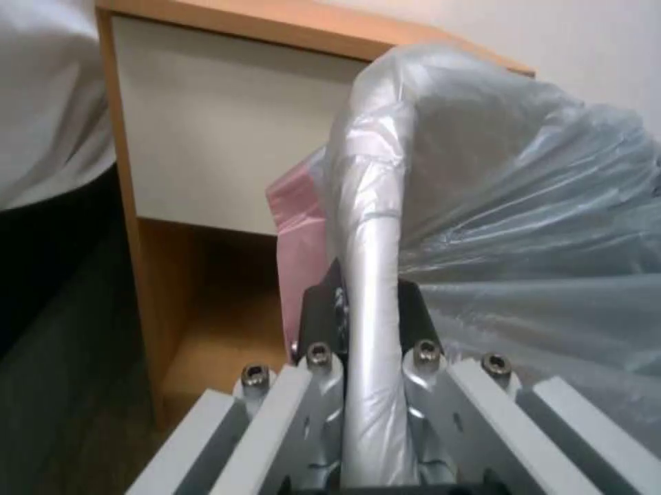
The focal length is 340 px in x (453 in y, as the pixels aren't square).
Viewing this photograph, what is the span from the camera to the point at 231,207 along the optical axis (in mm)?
361

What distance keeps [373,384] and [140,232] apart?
1.197ft

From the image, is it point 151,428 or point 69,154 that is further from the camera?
point 151,428

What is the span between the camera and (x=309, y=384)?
89 mm

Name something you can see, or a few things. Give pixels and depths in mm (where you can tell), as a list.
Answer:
- trash can (369,275): 109 mm
- garbage bag (524,227)

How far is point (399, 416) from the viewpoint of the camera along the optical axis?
0.10 m

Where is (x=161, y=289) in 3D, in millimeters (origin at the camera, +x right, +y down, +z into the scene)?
(-228, 36, 452)

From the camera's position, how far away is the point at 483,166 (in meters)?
0.15

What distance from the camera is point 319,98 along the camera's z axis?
0.32 m

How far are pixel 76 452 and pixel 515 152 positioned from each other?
0.60 m

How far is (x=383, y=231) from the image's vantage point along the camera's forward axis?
0.371 feet

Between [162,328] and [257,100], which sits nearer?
[257,100]

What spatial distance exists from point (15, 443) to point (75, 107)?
0.31 metres

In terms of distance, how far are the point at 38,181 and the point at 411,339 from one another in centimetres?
36.6

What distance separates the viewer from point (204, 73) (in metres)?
0.31

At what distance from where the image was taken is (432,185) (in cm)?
15.5

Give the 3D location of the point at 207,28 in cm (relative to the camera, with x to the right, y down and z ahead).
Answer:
(-10.5, -14.4, 28.4)

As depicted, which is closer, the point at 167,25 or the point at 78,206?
the point at 167,25
